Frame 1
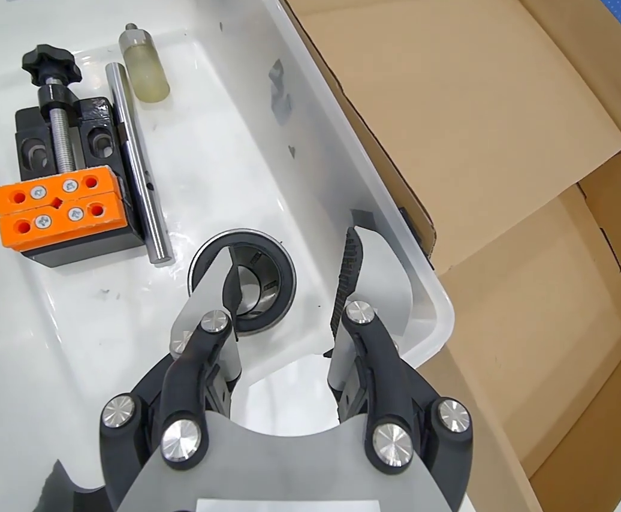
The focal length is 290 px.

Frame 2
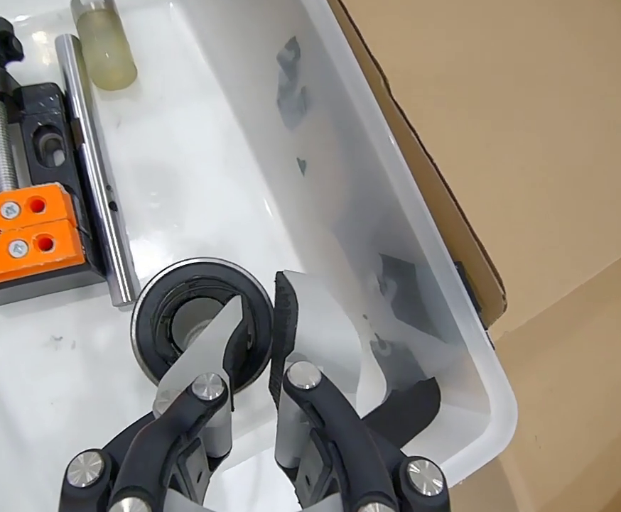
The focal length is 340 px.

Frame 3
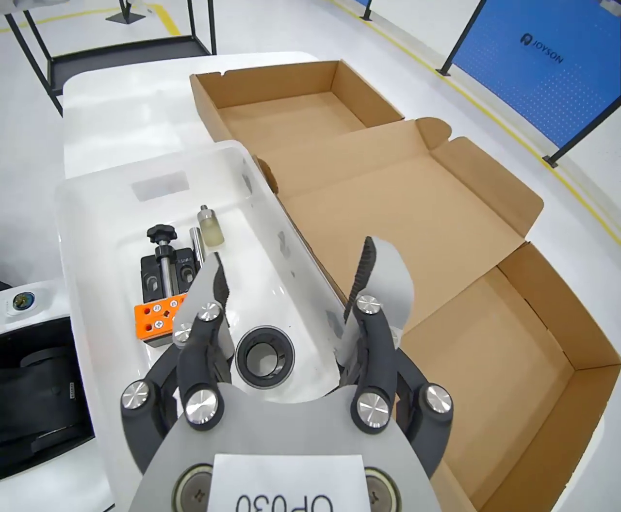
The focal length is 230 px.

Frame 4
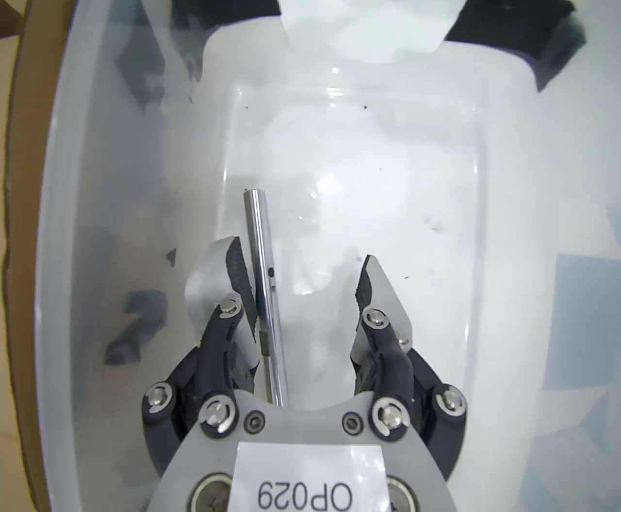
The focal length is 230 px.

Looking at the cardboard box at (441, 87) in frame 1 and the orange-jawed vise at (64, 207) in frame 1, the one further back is the cardboard box.
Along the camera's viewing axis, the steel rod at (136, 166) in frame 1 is 18.6 centimeters out.
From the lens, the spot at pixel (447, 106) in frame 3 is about 208.2 centimeters away.
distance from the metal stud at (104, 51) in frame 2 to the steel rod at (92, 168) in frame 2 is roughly 6.6 centimeters
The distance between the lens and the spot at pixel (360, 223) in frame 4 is 15.1 centimeters.
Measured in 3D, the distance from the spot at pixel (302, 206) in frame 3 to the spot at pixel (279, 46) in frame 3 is 260.0 centimeters.
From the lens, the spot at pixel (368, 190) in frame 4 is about 15.1 centimeters away.
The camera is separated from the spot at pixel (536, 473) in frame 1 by 24.2 centimeters.
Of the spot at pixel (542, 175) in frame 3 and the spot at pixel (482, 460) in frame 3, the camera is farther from the spot at pixel (542, 175) in frame 3.
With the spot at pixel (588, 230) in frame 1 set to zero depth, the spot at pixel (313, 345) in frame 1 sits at -11.5 centimeters.
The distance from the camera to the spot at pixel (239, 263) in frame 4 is 10.9 centimeters.
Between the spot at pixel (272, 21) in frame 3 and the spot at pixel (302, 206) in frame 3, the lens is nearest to the spot at pixel (302, 206) in frame 3.
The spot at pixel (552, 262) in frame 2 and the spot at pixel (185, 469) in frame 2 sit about 19.7 centimeters from each other.
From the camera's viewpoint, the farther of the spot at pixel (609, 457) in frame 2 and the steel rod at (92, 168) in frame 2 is the spot at pixel (609, 457) in frame 2.
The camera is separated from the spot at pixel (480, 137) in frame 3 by 193.2 centimeters.
